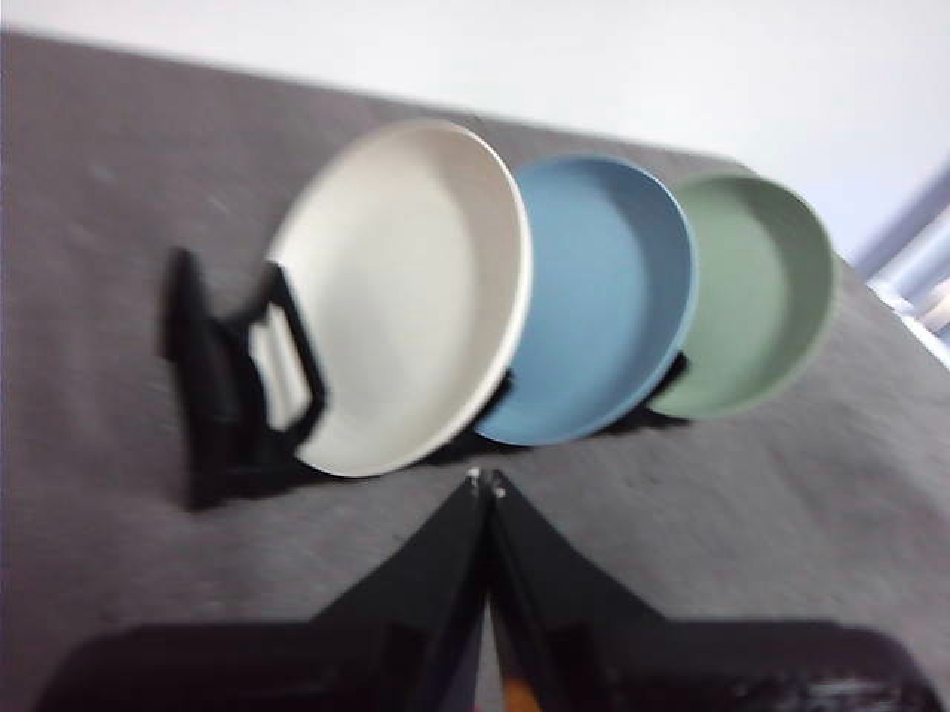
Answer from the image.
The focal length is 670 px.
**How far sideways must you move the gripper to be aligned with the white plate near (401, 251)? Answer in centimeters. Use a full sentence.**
The lateral offset of the white plate near (401, 251) from the gripper fingertips is 5.2 centimeters to the left.

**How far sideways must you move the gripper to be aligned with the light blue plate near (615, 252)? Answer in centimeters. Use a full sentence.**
The lateral offset of the light blue plate near (615, 252) from the gripper fingertips is 8.6 centimeters to the right.

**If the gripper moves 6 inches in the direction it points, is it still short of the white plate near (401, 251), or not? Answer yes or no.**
yes

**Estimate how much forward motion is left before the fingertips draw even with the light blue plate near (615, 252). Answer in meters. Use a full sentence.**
The forward offset of the light blue plate near (615, 252) from the gripper's fingertips along the gripper's axis is 0.333 meters.

